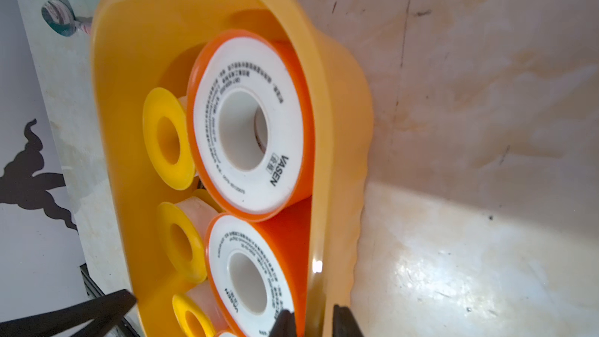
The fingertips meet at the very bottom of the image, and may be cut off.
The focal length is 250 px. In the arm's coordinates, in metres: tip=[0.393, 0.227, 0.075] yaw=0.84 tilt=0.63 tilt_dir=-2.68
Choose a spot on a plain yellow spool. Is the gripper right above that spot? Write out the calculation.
Plain yellow spool: at (163, 109)
Spot straight below the gripper: (316, 324)
Offset right in the picture ≈ -0.121 m
Offset up in the picture ≈ 0.075 m
Picture right, in the arm's axes = (cos(yaw), sin(yaw)) = (cos(0.84), sin(0.84)) = (0.667, 0.745)
Picture up, in the arm's axes = (-sin(yaw), cos(yaw)) = (-0.745, 0.667)
Move = offset right × picture right + offset up × picture up = -0.121 × (0.667, 0.745) + 0.075 × (-0.745, 0.667) = (-0.137, -0.040) m
New position = tip + move = (0.393, 0.227) + (-0.137, -0.040) = (0.256, 0.187) m
Distance to move = √((-0.137)² + (-0.040)²) = 0.143 m
Lined up (within 0.02 m)? 0.143 ≥ 0.02, so no
